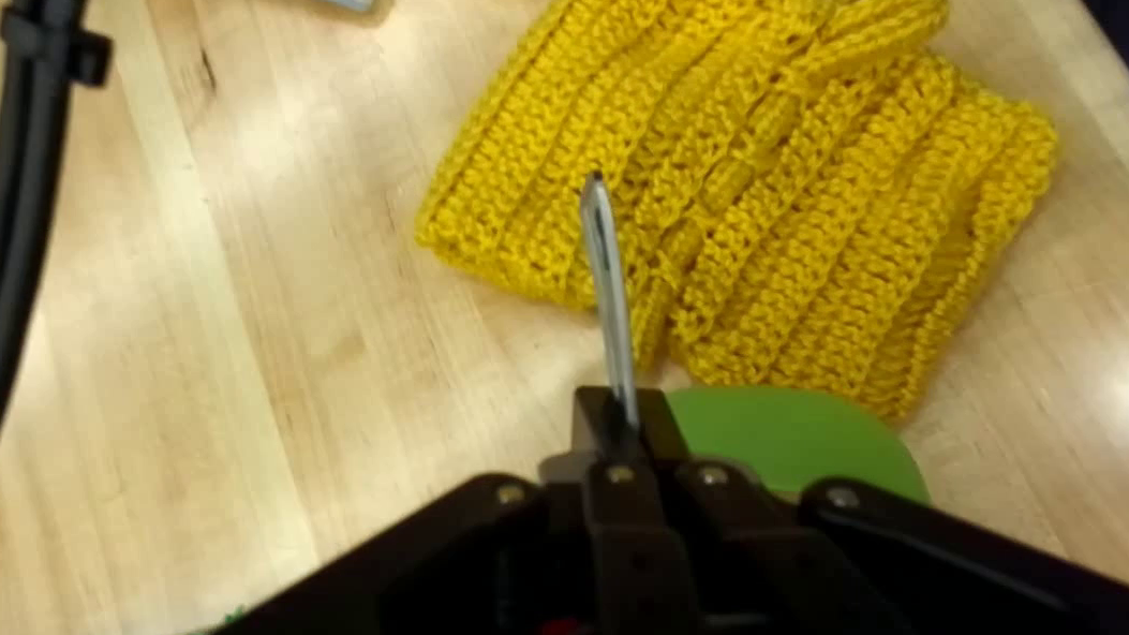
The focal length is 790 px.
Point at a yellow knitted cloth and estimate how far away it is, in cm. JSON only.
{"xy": [828, 176], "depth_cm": 29.1}
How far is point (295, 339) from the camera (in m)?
0.361
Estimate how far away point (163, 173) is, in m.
0.395
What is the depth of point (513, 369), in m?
0.330
